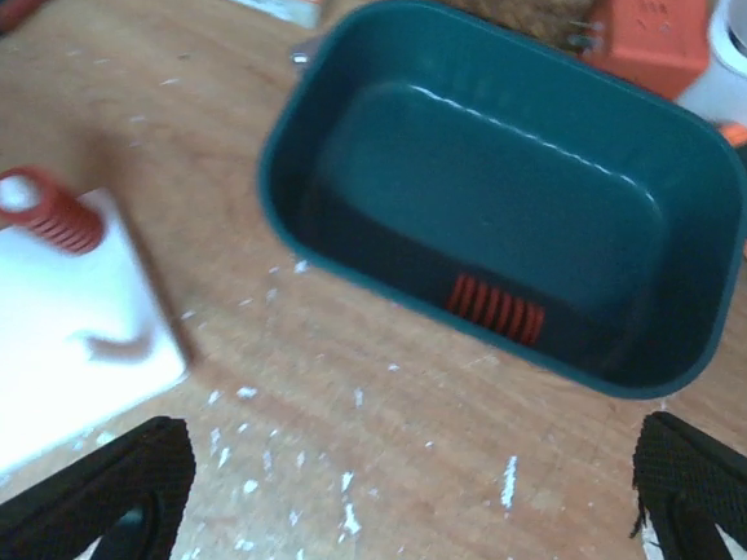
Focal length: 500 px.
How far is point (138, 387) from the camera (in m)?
0.26
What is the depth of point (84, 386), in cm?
25.8
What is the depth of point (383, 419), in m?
0.28
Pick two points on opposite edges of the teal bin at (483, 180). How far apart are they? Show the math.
Actual size ≈ 24.3 cm
Opposite edges: (294, 93), (732, 291)
Size in the image = √((732 − 294)² + (291 − 93)²) = 481 px
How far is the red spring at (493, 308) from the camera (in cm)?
27.4
